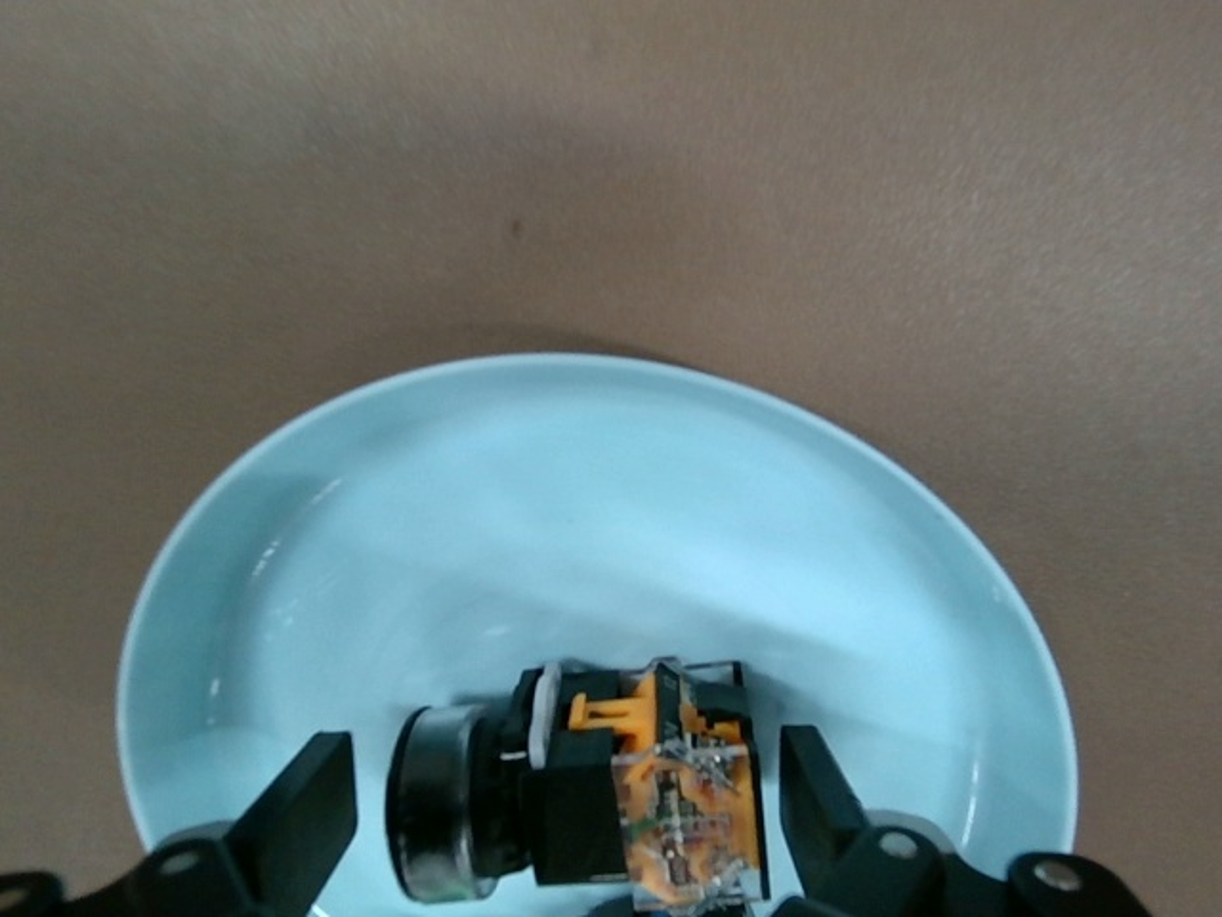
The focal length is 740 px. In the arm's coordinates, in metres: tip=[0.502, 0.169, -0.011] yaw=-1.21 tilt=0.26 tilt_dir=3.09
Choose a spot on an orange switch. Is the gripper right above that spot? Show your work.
Orange switch: at (640, 788)
Spot straight below the gripper: (570, 746)
Offset right in the picture: about 0.017 m
Offset up in the picture: about 0.018 m (as if seen from straight overhead; perspective puts the point's pixel below the landing spot)
Picture right, in the arm's axes = (cos(yaw), sin(yaw)) = (cos(-1.21), sin(-1.21)) = (0.353, -0.936)
Picture up, in the arm's axes = (-sin(yaw), cos(yaw)) = (0.936, 0.353)
Move = offset right * picture right + offset up * picture up = 0.017 * (0.353, -0.936) + 0.018 * (0.936, 0.353) = (0.023, -0.010) m
Target = tip + move = (0.502, 0.169) + (0.023, -0.010) = (0.525, 0.159) m
Length of the move = sqrt(0.023^2 + (-0.010)^2) = 0.025 m
Lined up (within 0.02 m)? 0.025 >= 0.02, so no
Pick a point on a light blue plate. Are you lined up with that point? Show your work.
Light blue plate: at (573, 497)
Spot straight below the gripper: (570, 746)
Offset right in the picture: about 0.004 m
Offset up in the picture: about 0.061 m
Picture right, in the arm's axes = (cos(yaw), sin(yaw)) = (cos(-1.21), sin(-1.21)) = (0.353, -0.936)
Picture up, in the arm's axes = (-sin(yaw), cos(yaw)) = (0.936, 0.353)
Move = offset right * picture right + offset up * picture up = 0.004 * (0.353, -0.936) + 0.061 * (0.936, 0.353) = (0.059, 0.018) m
Target = tip + move = (0.502, 0.169) + (0.059, 0.018) = (0.561, 0.187) m
Length of the move = sqrt(0.059^2 + 0.018^2) = 0.062 m
Lined up (within 0.02 m)? 0.062 >= 0.02, so no
